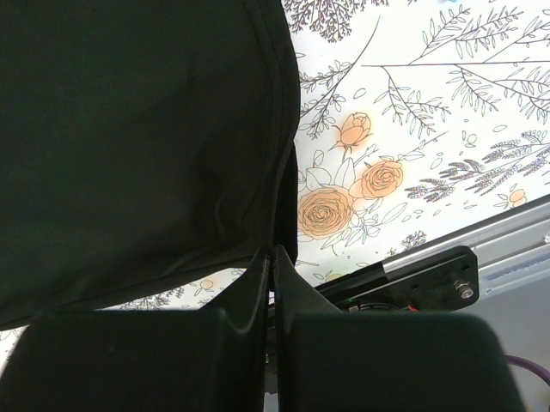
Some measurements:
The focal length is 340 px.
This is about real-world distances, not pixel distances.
Query: What distance is there between pixel <127, 103> and pixel <273, 172>?
Result: 7.9 centimeters
Query: Depth reading at pixel <127, 103>?
Result: 15.8 centimeters
Query: Compare the depth of pixel <479, 173> and pixel <154, 96>; which is closer to the camera?
Result: pixel <154, 96>
Query: What's the spatial distance between pixel <154, 96> and pixel <364, 48>?
Result: 10.2 centimeters
Query: Say how far pixel <479, 173> is from pixel <381, 85>.
Result: 9.6 centimeters
